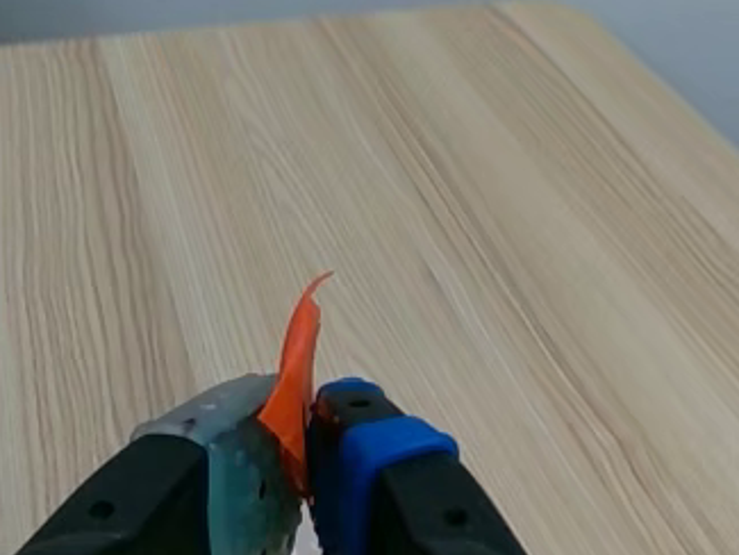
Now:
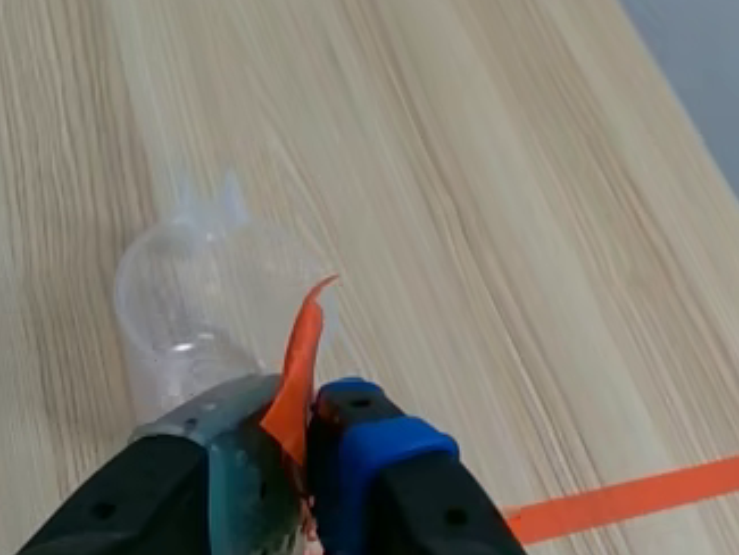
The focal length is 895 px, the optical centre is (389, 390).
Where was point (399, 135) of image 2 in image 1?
[526, 359]
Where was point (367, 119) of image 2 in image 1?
[483, 346]
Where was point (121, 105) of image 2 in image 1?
[178, 372]
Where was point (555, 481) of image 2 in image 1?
out of view
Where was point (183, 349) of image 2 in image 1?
out of view
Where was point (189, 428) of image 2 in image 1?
on the gripper
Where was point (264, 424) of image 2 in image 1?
on the gripper
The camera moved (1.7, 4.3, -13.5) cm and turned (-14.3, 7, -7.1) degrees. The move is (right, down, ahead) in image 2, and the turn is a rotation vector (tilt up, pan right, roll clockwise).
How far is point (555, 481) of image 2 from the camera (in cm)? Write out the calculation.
Same point in image 1: out of view, so can't triangulate
Depth by eye: about 48.6 cm
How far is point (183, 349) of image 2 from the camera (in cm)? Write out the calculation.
Same point in image 1: out of view, so can't triangulate
Depth by eye: about 46.5 cm
